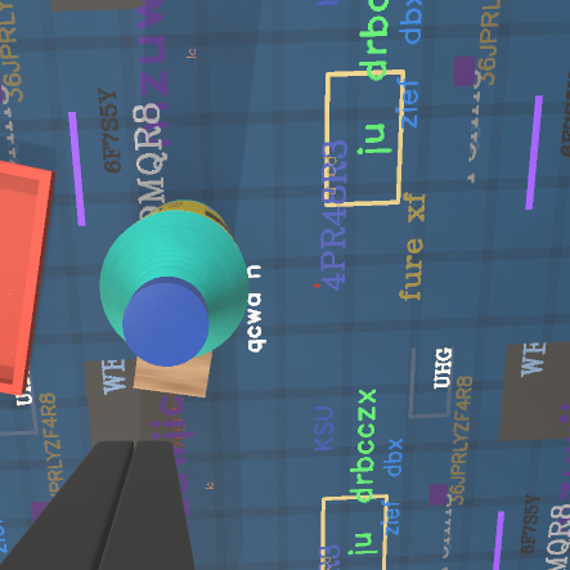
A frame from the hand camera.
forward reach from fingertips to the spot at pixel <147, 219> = 0.155 m
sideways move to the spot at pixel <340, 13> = right by 0.099 m
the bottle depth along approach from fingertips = 0.090 m
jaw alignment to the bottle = right by 0.001 m / up by 0.007 m
